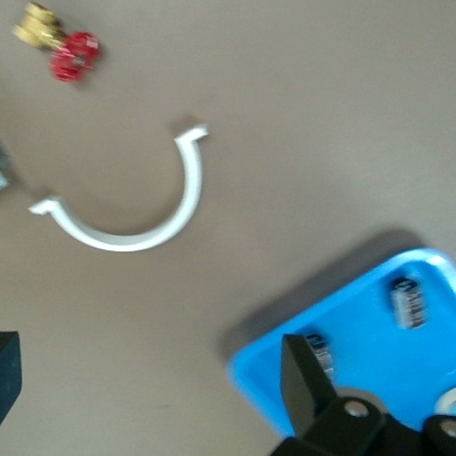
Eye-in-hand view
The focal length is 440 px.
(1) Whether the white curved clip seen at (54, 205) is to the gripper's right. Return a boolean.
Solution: False
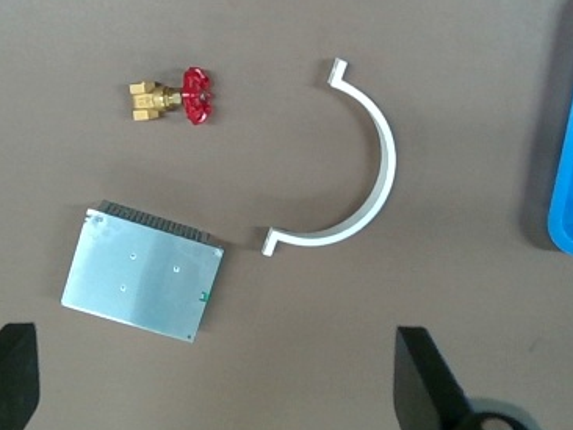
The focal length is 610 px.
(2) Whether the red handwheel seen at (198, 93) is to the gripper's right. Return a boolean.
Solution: False
